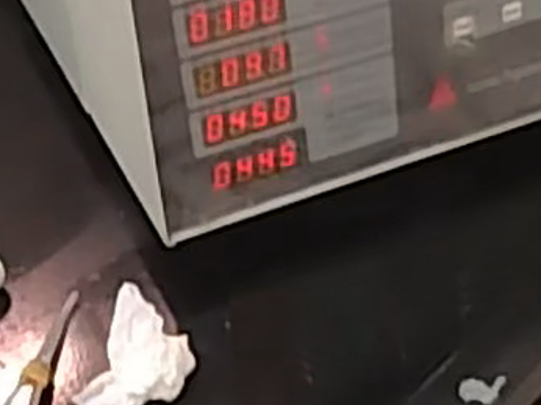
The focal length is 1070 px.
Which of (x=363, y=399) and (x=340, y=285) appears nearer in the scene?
(x=363, y=399)

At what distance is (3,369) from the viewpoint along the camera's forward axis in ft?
1.736

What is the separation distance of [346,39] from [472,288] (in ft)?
0.674

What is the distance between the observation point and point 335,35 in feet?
1.810

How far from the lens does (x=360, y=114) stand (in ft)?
1.902

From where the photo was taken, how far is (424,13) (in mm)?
569

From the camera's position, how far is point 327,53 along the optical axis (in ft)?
1.820

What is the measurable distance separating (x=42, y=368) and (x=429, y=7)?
273 millimetres

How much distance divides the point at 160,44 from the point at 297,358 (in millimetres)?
170

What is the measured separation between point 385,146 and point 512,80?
0.086 m

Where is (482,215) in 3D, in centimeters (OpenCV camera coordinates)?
(13.3, 0.8, 67.6)

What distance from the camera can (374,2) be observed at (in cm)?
55.5

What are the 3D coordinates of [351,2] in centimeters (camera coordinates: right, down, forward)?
(4.1, -10.3, 54.7)

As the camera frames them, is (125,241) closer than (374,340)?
No

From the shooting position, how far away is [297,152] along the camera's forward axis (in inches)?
22.56

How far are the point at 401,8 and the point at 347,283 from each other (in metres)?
0.148

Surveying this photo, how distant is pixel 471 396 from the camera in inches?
20.12

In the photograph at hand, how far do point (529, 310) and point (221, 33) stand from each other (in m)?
0.298

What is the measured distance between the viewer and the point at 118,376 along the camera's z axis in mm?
515

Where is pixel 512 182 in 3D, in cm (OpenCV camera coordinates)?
(15.3, -1.3, 67.9)
